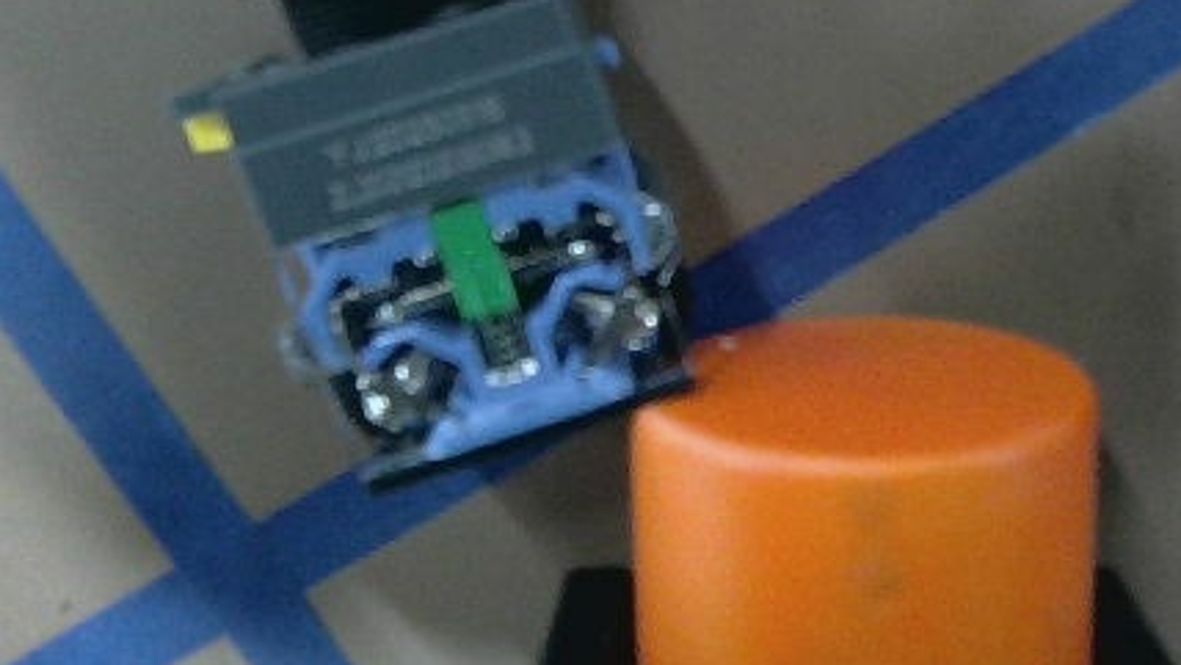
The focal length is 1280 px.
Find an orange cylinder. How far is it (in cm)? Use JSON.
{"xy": [865, 564], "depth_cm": 11.5}
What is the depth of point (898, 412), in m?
0.125
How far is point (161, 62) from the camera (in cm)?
14.6
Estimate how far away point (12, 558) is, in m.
0.154
